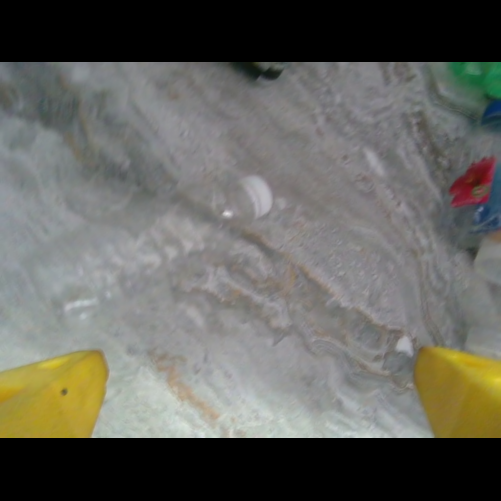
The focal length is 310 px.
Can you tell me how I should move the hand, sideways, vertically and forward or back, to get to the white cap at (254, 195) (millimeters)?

3 to the left; 3 up; 181 forward

